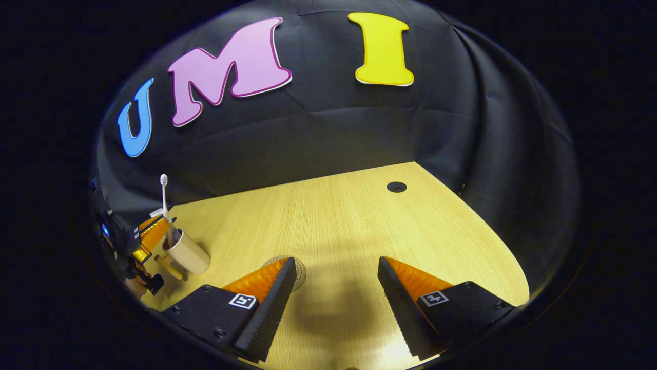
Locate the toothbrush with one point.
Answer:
(164, 201)

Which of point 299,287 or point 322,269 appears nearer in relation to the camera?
point 299,287

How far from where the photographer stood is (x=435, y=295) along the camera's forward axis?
62mm

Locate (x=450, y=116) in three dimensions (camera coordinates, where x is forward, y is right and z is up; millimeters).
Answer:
(377, 393, 267)

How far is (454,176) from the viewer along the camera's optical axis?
484 mm

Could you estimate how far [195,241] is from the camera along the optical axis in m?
0.34

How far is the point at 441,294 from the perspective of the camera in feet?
0.20

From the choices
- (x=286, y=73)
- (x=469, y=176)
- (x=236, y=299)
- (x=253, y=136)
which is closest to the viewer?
(x=236, y=299)

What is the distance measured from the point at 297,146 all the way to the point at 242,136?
16.1 cm

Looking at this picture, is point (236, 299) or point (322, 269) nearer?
point (236, 299)

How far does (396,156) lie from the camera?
50.4cm

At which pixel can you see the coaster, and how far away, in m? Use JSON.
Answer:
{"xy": [301, 264], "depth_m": 0.267}

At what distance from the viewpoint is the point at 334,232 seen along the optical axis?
1.075ft

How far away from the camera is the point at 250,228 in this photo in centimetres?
37.5

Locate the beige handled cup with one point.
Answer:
(188,253)

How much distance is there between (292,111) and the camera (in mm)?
363

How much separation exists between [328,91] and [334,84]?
0.03 meters

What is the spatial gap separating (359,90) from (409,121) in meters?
0.18

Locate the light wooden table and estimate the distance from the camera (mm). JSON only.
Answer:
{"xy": [359, 221], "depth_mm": 342}

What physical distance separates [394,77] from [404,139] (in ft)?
0.72

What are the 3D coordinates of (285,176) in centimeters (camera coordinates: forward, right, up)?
(51.1, -14.1, 4.8)
